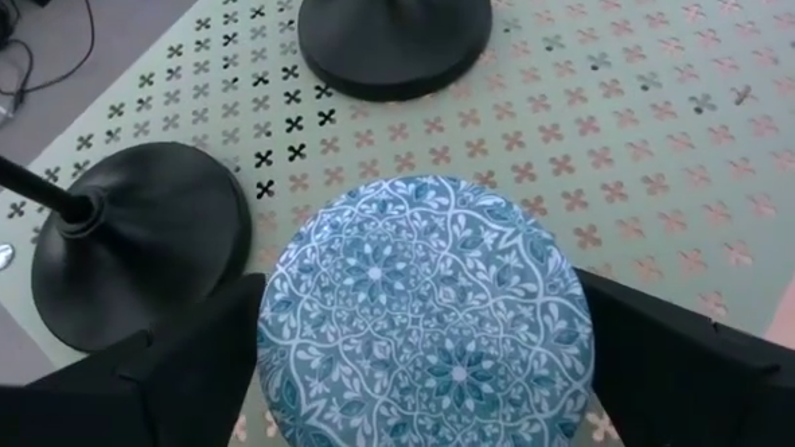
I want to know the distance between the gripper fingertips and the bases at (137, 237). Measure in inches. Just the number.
2.9
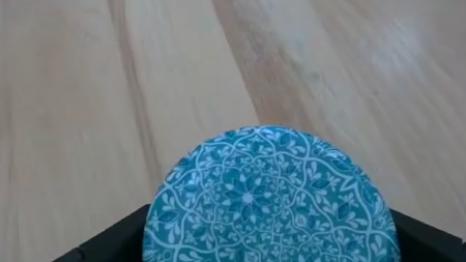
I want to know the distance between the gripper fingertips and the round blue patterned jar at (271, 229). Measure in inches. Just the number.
1.2
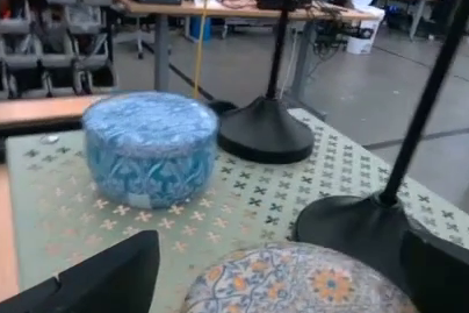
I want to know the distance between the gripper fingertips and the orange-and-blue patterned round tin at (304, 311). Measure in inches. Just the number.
1.0
